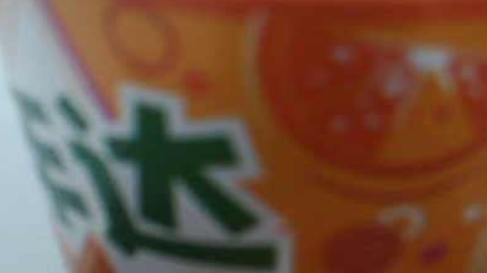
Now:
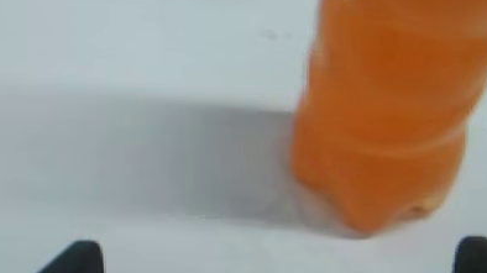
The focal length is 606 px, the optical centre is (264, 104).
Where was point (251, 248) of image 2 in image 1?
out of view
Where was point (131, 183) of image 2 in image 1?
out of view
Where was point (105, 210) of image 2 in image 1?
out of view
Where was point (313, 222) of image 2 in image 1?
out of view
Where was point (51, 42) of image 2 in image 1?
out of view
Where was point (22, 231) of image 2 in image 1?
out of view
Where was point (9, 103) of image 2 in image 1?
out of view
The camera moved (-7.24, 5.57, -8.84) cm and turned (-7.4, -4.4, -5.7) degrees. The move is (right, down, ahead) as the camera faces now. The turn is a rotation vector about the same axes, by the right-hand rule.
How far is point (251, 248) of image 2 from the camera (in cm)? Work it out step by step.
Same point in image 1: out of view, so can't triangulate
Depth by eye ≈ 20.4 cm
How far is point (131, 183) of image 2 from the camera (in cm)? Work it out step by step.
Same point in image 1: out of view, so can't triangulate
Depth by eye ≈ 22.1 cm
